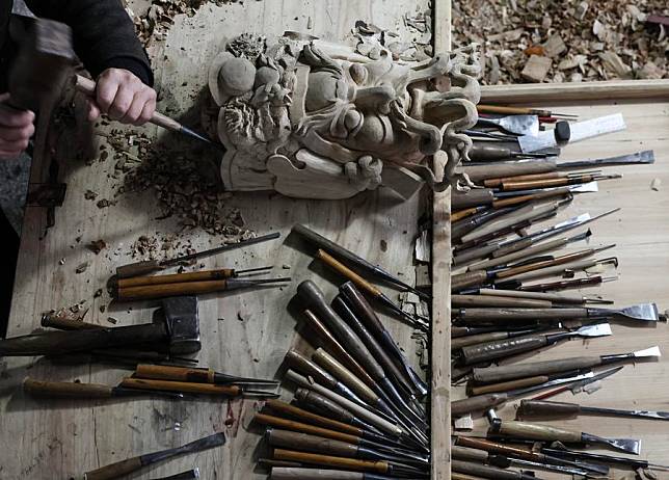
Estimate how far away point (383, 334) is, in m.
2.27
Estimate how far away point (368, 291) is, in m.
2.30
